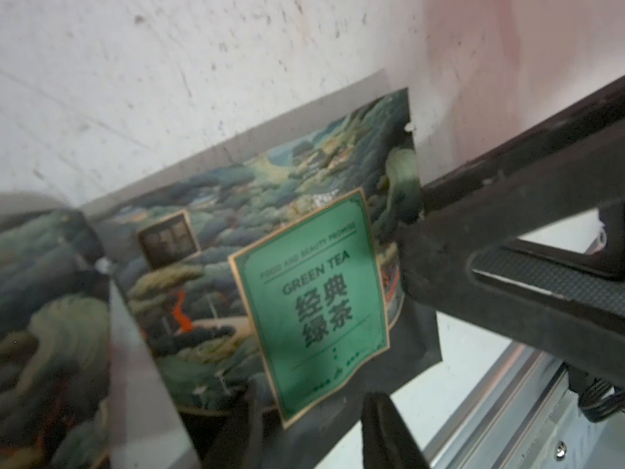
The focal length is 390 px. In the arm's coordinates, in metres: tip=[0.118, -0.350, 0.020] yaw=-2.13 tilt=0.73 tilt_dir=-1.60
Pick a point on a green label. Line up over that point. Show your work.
Green label: pixel (313, 321)
Where the gripper would land: (292, 397)
Gap right in the picture ~ 0.005 m
Gap up in the picture ~ 0.018 m
Picture right, in the arm's axes = (cos(yaw), sin(yaw)) = (cos(-2.13), sin(-2.13)) = (-0.531, -0.848)
Picture up, in the arm's axes = (-sin(yaw), cos(yaw)) = (0.848, -0.531)
Move = gap right * picture right + gap up * picture up = 0.005 * (-0.531, -0.848) + 0.018 * (0.848, -0.531) = (0.013, -0.014) m
Target = tip + move = (0.118, -0.350) + (0.013, -0.014) = (0.131, -0.364) m
Length of the move = sqrt(0.013**2 + (-0.014)**2) = 0.019 m
Lined up already (within 0.02 m)? 0.019 < 0.02, so yes
